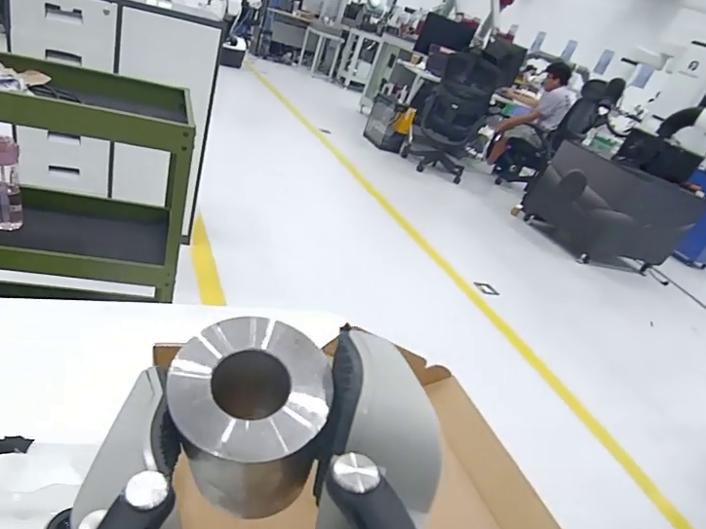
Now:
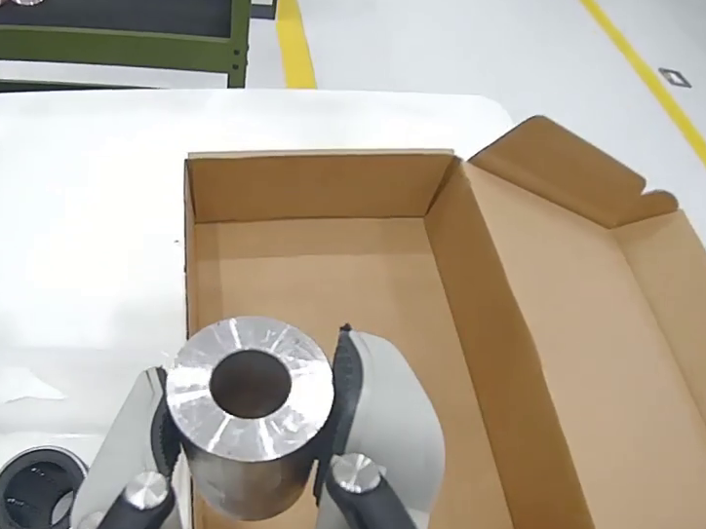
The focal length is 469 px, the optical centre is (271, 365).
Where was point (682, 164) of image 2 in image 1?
[496, 347]
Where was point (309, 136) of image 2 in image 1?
hidden
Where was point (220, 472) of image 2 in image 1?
moved
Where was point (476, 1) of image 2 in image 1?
[340, 237]
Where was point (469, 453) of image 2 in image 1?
hidden
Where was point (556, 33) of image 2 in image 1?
[399, 259]
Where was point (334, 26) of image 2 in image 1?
[237, 251]
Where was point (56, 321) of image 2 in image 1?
[58, 446]
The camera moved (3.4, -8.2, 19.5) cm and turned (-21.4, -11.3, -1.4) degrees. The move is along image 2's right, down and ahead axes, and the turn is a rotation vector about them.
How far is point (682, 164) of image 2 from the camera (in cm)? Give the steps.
Match in image 1: (496, 347)
Lens distortion: too large to triangulate
Estimated depth ≈ 135.1 cm
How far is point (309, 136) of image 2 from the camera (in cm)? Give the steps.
Match in image 1: hidden, so can't triangulate
Estimated depth ≈ 44.9 cm
